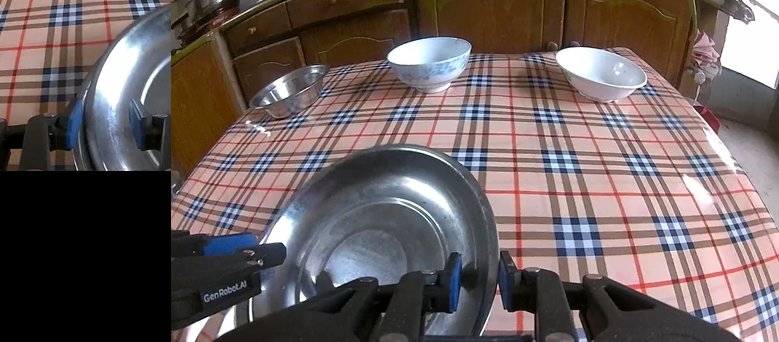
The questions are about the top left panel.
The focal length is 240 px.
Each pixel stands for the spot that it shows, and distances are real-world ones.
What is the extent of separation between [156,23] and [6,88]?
0.521ft

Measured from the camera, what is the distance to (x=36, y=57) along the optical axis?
25.5cm

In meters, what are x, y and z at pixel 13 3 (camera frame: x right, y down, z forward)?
(-0.105, -0.114, 0.315)

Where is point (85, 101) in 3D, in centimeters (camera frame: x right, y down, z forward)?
(0.0, 1.0, 15.4)

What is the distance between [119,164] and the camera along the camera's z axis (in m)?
0.143

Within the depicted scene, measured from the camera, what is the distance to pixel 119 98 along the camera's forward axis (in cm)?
17.9

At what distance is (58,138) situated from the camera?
0.343 feet

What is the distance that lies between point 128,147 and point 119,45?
0.261 feet

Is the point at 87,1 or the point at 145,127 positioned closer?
the point at 145,127

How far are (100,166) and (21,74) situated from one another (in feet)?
0.500

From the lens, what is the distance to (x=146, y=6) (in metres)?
0.284

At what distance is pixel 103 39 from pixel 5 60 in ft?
0.370

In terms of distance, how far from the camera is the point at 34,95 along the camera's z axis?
22.9cm

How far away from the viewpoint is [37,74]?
0.796ft

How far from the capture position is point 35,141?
0.085 metres

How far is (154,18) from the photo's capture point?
7.69 inches

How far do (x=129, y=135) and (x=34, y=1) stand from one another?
9.23 inches

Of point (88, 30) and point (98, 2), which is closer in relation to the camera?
point (88, 30)

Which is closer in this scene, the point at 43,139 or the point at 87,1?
the point at 43,139

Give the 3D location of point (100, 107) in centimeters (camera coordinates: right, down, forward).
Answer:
(1.0, 1.5, 16.2)

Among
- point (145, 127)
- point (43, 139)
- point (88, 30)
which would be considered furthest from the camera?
point (88, 30)

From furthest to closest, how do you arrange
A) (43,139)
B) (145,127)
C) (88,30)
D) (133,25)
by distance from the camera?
(88,30) > (133,25) > (145,127) > (43,139)

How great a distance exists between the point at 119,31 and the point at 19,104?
13.6 cm
